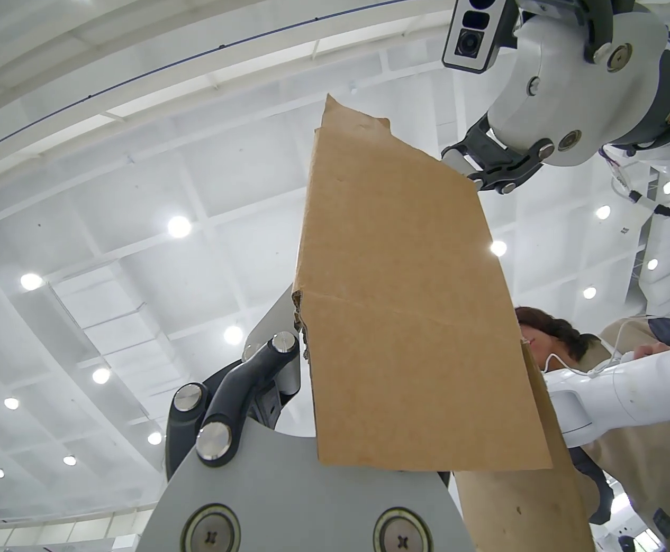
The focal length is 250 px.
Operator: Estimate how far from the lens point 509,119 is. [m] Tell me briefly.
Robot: The camera is 0.12 metres from point 509,119.
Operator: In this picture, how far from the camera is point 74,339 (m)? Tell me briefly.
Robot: Its depth is about 3.35 metres.
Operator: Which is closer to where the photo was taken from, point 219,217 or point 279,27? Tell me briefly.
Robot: Point 279,27 is the nearer one.
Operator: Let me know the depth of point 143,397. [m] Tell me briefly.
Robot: Maybe 4.03 metres.
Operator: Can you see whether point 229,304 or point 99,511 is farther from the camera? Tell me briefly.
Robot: Point 99,511, by depth.
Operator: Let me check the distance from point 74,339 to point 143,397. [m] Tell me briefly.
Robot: It comes to 1.45 metres.
